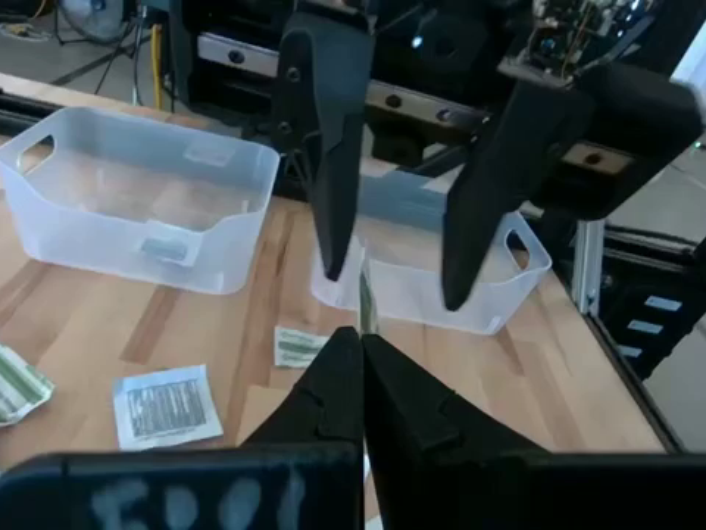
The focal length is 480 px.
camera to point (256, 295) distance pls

39.2 centimetres

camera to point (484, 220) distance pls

14.8 centimetres

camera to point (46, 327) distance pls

30.5 centimetres

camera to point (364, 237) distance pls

51.1 centimetres

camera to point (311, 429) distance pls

6.3 centimetres

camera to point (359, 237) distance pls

50.9 centimetres

